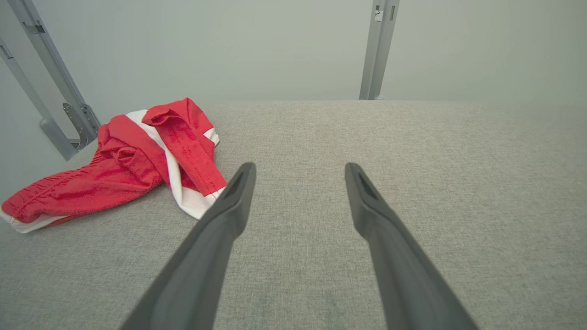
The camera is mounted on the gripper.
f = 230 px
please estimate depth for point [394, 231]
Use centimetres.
7.3 centimetres.
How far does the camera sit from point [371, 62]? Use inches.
24.7 inches.
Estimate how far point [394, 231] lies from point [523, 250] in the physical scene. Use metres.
0.187 metres.
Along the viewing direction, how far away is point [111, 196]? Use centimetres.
20.4 centimetres.
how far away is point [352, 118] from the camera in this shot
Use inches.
13.3 inches.
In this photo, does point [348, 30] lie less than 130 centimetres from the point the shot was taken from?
Yes.
